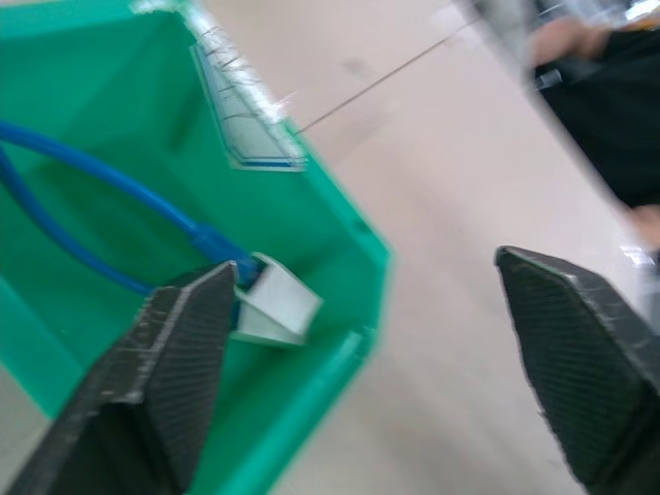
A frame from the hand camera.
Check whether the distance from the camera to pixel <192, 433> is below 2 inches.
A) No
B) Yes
A
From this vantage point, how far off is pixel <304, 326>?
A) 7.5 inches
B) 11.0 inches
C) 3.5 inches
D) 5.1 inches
A
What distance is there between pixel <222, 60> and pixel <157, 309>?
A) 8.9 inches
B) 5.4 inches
B
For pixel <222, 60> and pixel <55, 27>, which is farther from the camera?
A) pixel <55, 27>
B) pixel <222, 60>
B
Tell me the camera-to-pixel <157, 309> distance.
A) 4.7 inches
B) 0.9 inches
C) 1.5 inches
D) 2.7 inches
D
